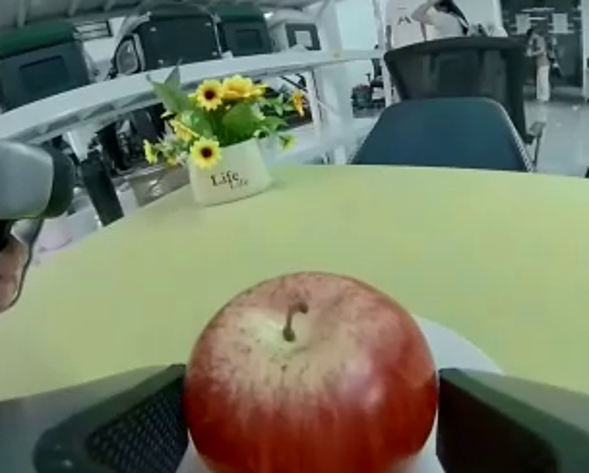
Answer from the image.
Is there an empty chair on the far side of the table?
Yes, there is an empty dark blue chair on the far side of the table.
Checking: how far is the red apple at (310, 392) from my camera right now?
about 61 mm
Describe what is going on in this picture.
A gripper is closed around a red apple over a white plate on a yellow-green table. A white pot of yellow flowers stands toward the back of the table, with chairs behind it. Shelves holding dark equipment and a few people are visible in the background.
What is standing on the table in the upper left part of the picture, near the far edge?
A white pot of yellow flowers
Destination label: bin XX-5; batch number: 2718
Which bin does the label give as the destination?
The label gives bin XX-5 as the destination.
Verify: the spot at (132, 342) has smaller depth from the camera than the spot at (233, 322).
no
